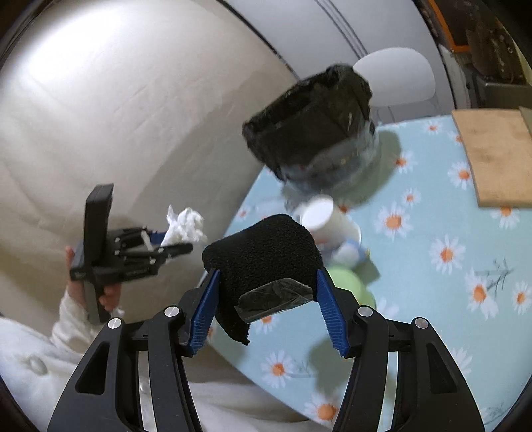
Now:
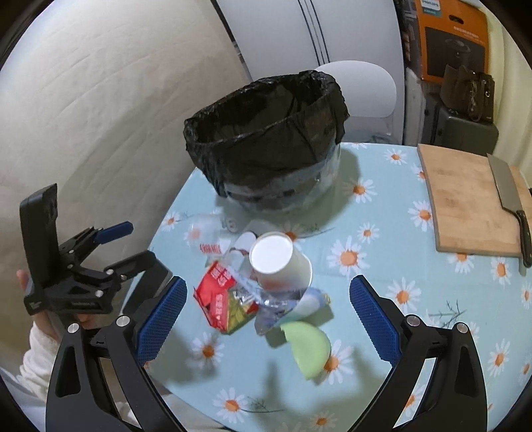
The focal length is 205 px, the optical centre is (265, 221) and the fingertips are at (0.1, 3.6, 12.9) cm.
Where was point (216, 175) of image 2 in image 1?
[271, 160]
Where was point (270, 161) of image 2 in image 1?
[308, 141]
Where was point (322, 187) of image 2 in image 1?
[363, 161]
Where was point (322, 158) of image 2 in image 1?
[352, 133]
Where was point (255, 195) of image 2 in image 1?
[306, 174]
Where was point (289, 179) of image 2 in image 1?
[328, 155]
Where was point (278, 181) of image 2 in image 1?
[319, 157]
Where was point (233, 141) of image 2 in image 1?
[276, 129]
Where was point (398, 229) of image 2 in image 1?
[439, 191]
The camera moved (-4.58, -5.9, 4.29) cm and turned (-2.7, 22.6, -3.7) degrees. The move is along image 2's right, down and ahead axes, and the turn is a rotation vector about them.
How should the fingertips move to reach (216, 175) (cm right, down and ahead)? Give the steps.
Match in image 1: (271, 160)
Lens distortion: small
Corrected for the turn = (271, 160) rotated by (2.7, -22.6, 3.7) degrees = (191, 143)
Disparity in y = 143 - 175 = -32 px
Pixels from centre = 143 - 221 = -78 px
Depth = (focal length * move down - pixels from centre * move ahead) / disparity = (205 * (-5.9) - (-78) * 4.29) / (-32) = (-1209.5 - (-334.62)) / (-32) = -874.88 / (-32) = 27.3 cm
Right of the camera ~ -6.7 cm
Down from the camera ~ -6.2 cm
From the fingertips = (right, down, depth) - fingertips = (-6.7, -6.2, 27.3) - (0.1, 3.6, 12.9) = (-6.8, -9.8, 14.4) cm
Between the fingers? no
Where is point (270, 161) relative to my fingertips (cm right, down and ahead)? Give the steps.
Match in image 1: (308, 141)
Lens distortion: too large to triangulate
Depth ~ 23.4 cm
Right of the camera ~ 0.6 cm
Down from the camera ~ -7.0 cm
From the fingertips = (right, down, depth) - fingertips = (0.6, -7.0, 23.4) - (0.1, 3.6, 12.9) = (0.5, -10.6, 10.5) cm
Between the fingers? no
